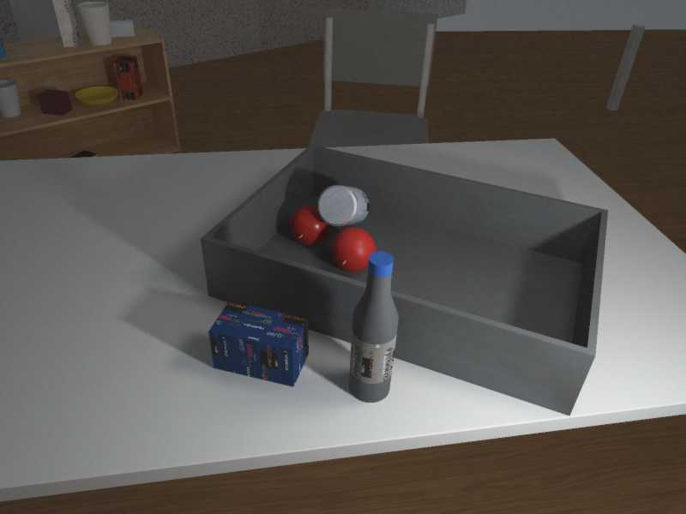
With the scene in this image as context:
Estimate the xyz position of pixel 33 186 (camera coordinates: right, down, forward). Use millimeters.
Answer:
(-694, -158, 1243)

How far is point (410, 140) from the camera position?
2.068 m

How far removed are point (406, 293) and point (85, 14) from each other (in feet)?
4.614

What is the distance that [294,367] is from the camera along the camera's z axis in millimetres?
784

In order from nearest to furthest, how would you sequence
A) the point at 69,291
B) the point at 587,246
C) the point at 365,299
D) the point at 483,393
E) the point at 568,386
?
the point at 365,299 → the point at 568,386 → the point at 483,393 → the point at 69,291 → the point at 587,246

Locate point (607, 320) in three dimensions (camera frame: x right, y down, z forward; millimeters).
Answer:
(449, 108, 943)

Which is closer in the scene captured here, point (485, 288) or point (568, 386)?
point (568, 386)

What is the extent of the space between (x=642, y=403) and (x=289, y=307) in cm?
54.2

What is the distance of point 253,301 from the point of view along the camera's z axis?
3.014 ft

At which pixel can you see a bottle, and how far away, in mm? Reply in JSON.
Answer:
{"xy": [374, 333], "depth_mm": 705}

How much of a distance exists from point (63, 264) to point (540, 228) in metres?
0.896

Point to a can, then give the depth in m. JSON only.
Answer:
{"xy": [343, 206], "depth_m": 0.994}

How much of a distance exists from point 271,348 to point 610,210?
877 mm

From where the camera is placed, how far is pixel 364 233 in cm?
98.9

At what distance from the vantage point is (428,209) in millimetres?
1145

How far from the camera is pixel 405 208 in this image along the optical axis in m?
1.167

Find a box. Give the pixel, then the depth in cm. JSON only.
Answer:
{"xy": [260, 343], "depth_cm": 76.7}

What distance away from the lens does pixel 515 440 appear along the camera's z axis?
1559 mm

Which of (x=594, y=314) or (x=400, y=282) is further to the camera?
(x=400, y=282)

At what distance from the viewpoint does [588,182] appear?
1352 millimetres
